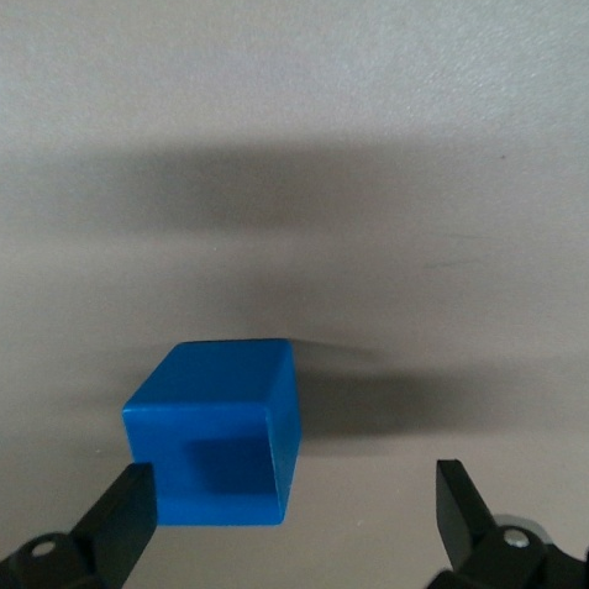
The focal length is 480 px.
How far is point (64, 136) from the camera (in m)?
0.173
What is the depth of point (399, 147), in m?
0.167
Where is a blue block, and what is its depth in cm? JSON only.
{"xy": [214, 419], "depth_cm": 15.4}
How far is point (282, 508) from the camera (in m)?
0.167
